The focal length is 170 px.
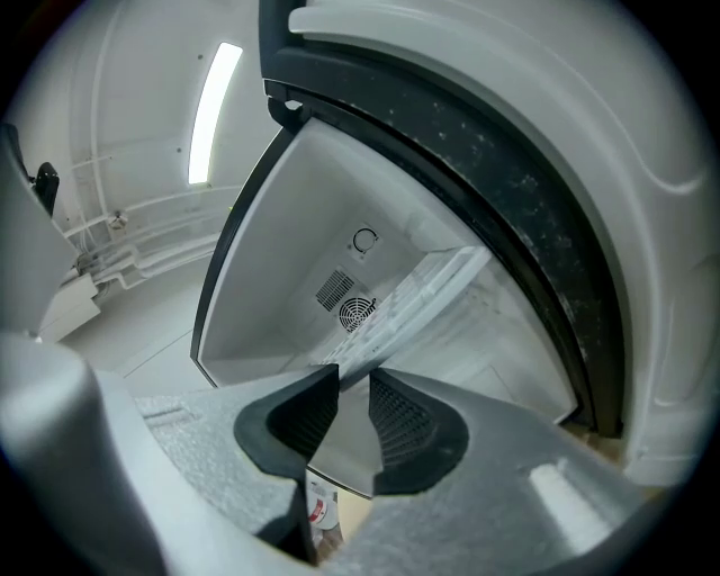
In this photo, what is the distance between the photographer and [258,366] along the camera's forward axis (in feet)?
0.899

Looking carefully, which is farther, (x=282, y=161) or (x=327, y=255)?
(x=327, y=255)

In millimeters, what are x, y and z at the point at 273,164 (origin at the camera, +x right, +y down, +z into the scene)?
(-78, -110, 122)

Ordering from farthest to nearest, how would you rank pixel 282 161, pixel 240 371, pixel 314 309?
pixel 314 309 > pixel 240 371 > pixel 282 161

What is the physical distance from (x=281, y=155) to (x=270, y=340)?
1.125ft

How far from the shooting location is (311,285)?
0.345 metres

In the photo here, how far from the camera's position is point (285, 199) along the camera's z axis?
0.486 feet

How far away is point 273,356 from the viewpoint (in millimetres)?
313

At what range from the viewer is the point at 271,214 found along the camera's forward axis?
0.148 metres

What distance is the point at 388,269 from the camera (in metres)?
0.304

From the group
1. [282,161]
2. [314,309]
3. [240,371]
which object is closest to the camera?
[282,161]

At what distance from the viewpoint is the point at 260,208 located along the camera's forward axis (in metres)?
0.136

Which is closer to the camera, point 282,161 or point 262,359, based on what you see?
point 282,161

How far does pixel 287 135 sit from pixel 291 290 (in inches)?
10.48

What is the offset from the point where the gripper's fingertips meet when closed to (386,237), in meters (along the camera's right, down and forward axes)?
(0.051, -0.140, 0.185)

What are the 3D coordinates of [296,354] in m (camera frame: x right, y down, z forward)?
(-0.146, 0.152, 0.352)

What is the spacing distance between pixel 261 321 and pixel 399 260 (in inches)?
10.85

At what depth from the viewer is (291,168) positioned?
13.1 centimetres

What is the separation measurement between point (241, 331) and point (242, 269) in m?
0.140

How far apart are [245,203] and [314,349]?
1.077 ft

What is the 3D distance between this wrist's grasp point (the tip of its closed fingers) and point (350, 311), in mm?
232

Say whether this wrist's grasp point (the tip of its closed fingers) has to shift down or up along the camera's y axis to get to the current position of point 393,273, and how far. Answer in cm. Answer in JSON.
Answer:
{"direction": "up", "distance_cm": 7.7}

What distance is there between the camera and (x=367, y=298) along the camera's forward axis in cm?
32.5

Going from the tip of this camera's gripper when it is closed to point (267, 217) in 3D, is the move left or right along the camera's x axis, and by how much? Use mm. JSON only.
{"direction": "left", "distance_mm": 86}

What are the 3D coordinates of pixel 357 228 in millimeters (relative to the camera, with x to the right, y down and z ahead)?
(-8, -107, 302)

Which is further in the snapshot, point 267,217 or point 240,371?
point 240,371

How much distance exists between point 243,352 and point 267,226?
25.9 centimetres
